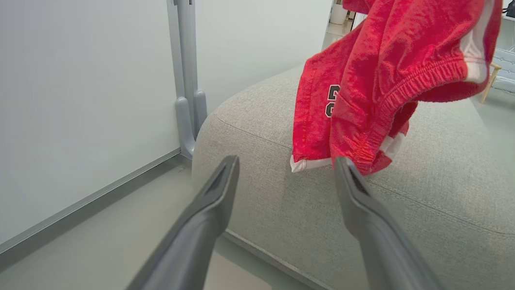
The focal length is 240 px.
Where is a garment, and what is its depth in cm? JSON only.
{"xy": [412, 57], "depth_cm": 17.8}
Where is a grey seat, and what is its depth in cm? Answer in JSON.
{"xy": [447, 190], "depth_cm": 30.8}
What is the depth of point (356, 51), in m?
0.21
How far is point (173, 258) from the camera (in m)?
0.06
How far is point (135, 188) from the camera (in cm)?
66.1
